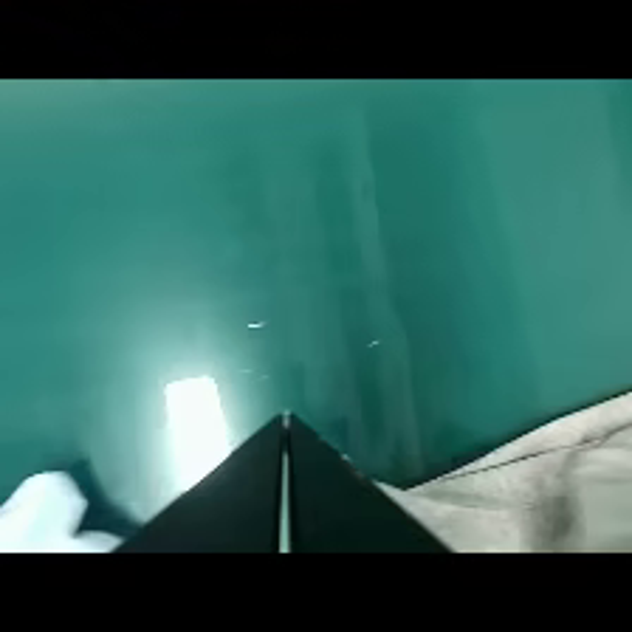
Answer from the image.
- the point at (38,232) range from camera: 0.458 meters
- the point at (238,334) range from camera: 0.449 meters
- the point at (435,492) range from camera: 0.425 meters
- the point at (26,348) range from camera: 0.450 meters
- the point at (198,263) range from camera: 0.454 meters
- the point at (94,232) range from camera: 0.457 meters
